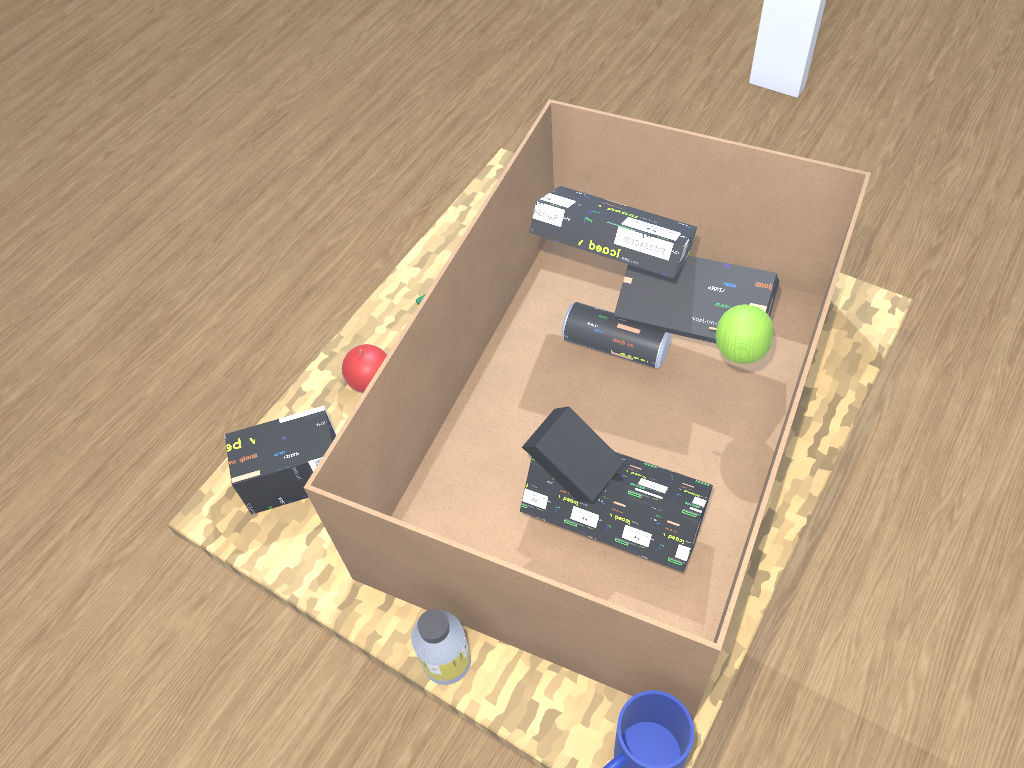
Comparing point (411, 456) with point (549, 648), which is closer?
point (549, 648)

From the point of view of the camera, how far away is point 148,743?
1.852 metres

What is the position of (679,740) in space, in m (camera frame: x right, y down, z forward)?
(0.165, 0.351, 0.881)

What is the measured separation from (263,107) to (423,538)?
256.8 centimetres

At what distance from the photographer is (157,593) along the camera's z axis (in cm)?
204.1

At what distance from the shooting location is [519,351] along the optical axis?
1.186m

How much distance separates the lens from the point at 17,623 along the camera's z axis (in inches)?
79.56

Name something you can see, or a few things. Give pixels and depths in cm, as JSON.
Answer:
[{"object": "box", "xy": [278, 458], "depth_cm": 102.9}]

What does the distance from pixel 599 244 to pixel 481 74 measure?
2.228m

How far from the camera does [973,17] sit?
3.055 m

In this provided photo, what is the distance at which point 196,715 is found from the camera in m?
1.878

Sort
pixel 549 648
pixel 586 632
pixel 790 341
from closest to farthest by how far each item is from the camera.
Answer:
pixel 586 632, pixel 549 648, pixel 790 341

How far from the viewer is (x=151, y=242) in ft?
8.817

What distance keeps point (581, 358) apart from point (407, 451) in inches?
10.74

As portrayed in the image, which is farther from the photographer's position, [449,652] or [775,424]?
[775,424]

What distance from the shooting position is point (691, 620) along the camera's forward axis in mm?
966

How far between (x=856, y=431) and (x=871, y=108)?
1.221 metres

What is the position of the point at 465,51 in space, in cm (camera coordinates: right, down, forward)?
(-16.2, -116.0, 312.7)
